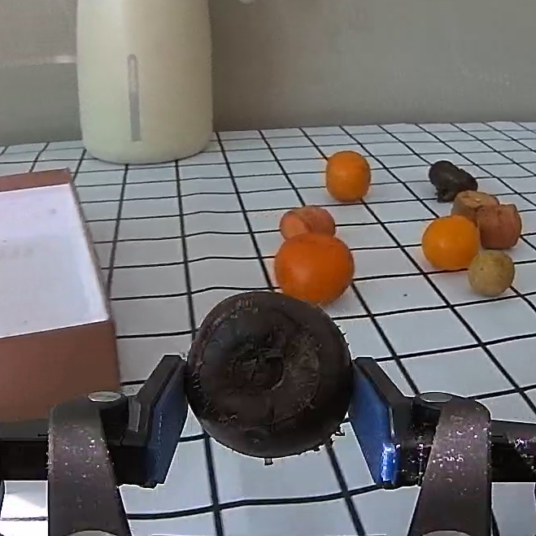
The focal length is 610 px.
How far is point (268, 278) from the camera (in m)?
0.36
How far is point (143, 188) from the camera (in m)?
0.51
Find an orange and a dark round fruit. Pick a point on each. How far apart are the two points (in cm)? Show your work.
Orange: pixel (312, 266), depth: about 31.8 cm
Dark round fruit: pixel (268, 372), depth: about 13.9 cm
Gap in the image plane: about 2.6 cm
Depth gap = 31.8 - 13.9 = 17.9 cm
Straight-line distance = sqrt(gap in the image plane^2 + depth gap^2) = sqrt(2.6^2 + 17.9^2) = 18.1 cm
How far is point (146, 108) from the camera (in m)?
0.54
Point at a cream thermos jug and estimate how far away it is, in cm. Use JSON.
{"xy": [141, 9], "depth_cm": 51.4}
